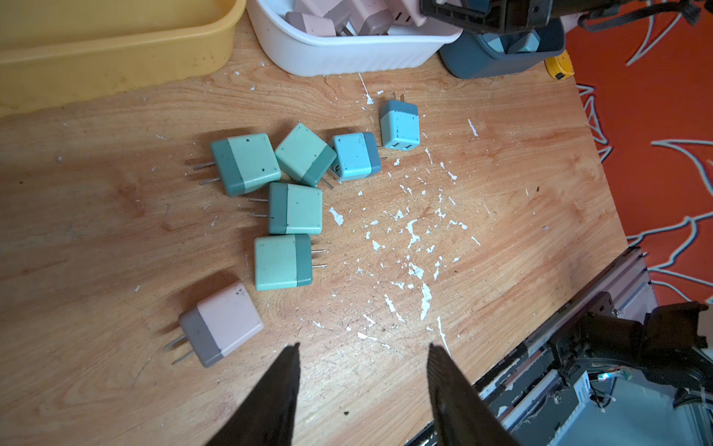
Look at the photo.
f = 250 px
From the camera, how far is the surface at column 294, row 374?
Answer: 89 mm
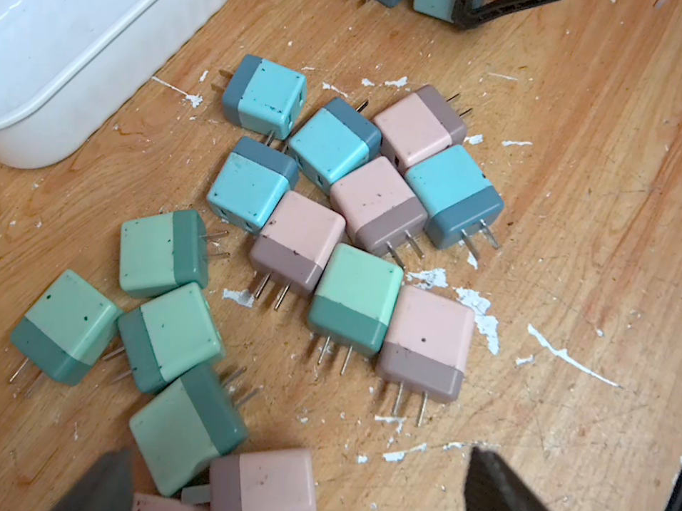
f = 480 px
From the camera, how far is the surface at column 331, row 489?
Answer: 257 mm
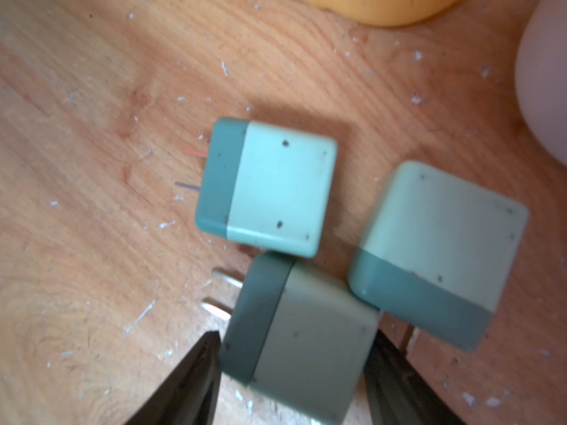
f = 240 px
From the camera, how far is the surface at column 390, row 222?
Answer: 77 mm
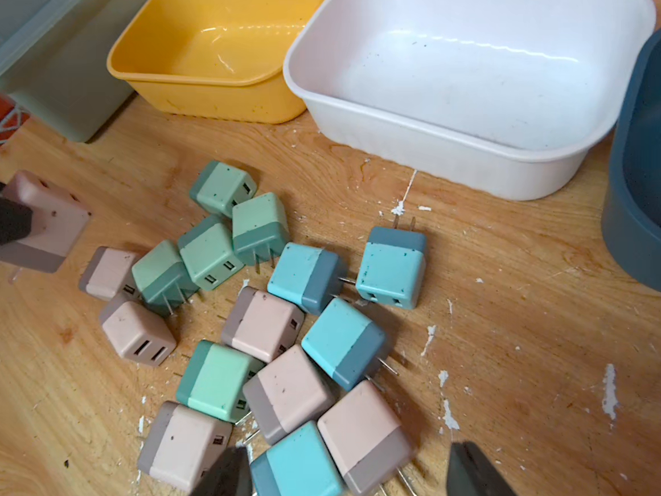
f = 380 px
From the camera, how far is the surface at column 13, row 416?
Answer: 361 mm
